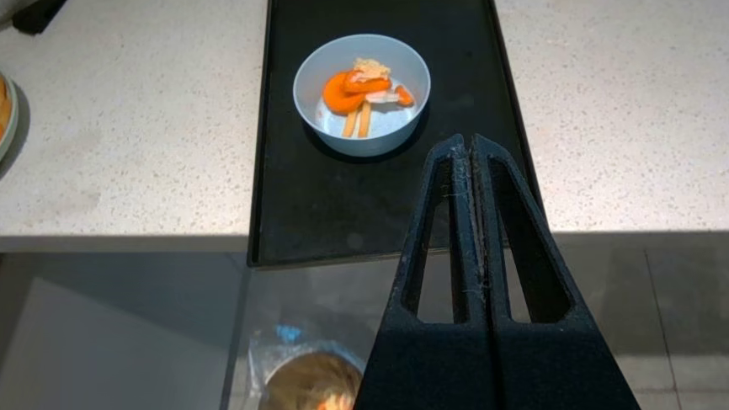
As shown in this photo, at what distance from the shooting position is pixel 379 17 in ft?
1.942

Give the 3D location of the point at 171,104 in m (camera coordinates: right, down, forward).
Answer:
(-0.193, -0.102, 0.569)

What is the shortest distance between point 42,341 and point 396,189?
1.434 ft

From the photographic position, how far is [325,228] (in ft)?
1.559

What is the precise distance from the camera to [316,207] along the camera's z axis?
0.487 meters

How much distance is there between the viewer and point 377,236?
46.5 cm

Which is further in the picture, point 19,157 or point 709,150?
point 19,157

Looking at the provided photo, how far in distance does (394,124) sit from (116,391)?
0.547 meters

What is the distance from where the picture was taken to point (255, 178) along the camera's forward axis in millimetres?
495

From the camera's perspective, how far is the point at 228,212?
1.649ft

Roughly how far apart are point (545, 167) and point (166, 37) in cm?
43.1

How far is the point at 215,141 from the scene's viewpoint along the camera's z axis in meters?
0.543

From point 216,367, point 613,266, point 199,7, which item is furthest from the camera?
point 613,266

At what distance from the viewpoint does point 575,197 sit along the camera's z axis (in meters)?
0.475

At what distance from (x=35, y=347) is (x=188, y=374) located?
385 millimetres

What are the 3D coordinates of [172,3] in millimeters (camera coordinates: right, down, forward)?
(-219, -232, 643)

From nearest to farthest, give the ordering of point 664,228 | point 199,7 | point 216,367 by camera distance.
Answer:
point 664,228 < point 199,7 < point 216,367

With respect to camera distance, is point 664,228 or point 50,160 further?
point 50,160

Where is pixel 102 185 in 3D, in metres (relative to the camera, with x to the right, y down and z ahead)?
(-0.240, -0.019, 0.530)

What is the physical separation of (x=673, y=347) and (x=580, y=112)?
36.00 inches

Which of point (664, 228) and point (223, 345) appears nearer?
point (664, 228)

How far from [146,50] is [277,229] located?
27.9cm

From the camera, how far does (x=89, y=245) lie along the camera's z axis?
520 millimetres
